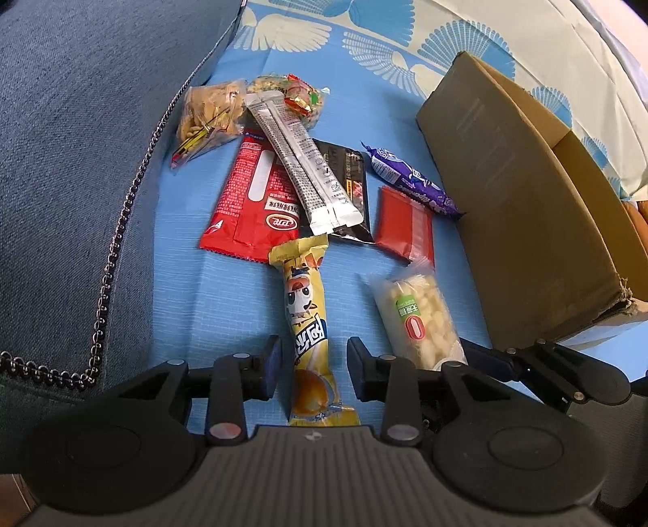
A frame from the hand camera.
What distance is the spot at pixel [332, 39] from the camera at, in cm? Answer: around 43.0 cm
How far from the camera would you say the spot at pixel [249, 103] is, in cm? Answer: around 23.6 cm
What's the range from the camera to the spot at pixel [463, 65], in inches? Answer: around 10.7 in
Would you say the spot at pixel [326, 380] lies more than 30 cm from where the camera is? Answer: no
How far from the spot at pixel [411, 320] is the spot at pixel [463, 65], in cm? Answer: around 32.0 cm
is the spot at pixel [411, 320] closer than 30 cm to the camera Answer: yes
